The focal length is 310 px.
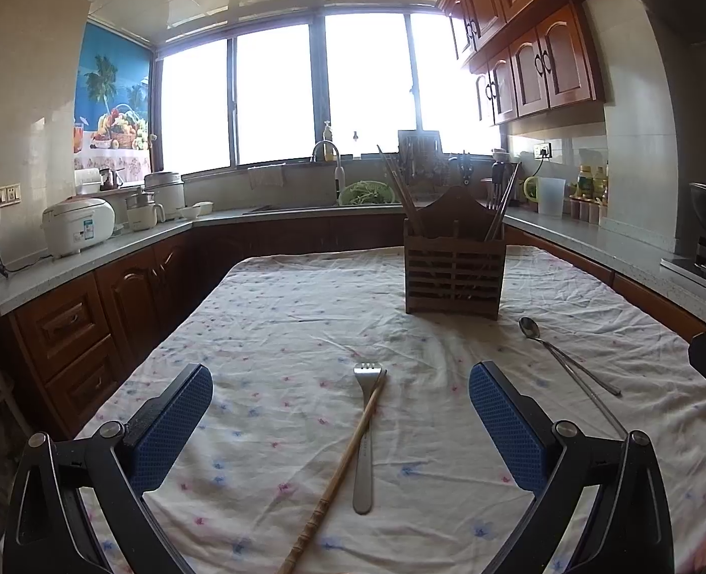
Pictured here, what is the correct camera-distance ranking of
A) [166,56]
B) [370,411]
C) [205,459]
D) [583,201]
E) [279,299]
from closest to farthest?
[205,459] < [370,411] < [279,299] < [583,201] < [166,56]

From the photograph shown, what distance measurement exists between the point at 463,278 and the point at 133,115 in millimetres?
2411

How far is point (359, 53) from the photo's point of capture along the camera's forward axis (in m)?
1.766

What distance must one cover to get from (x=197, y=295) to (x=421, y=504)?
158.6cm

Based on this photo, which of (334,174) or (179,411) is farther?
(334,174)

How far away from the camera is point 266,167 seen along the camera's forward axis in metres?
1.855

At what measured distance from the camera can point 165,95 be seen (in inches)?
71.26

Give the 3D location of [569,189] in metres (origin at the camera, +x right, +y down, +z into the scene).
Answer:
(1.024, -0.443, 1.148)

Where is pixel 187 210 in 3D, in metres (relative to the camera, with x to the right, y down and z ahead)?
(-0.940, -0.430, 1.550)

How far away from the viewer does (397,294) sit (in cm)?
53.7

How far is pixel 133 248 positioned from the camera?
3.222ft

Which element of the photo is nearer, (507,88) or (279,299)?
(279,299)

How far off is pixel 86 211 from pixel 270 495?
1.311 metres

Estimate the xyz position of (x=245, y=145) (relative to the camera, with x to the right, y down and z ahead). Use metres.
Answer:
(-0.780, -1.033, 2.009)

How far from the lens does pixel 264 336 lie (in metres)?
0.406

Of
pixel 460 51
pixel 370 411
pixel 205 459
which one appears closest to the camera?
pixel 205 459

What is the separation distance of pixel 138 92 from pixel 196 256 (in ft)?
4.922

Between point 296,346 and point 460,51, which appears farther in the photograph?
point 460,51

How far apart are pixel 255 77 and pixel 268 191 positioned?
3.069 feet

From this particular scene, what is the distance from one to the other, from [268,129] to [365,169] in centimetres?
79.4

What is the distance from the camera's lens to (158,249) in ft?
3.803

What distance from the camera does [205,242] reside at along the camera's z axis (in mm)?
1462

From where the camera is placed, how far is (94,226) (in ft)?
3.096
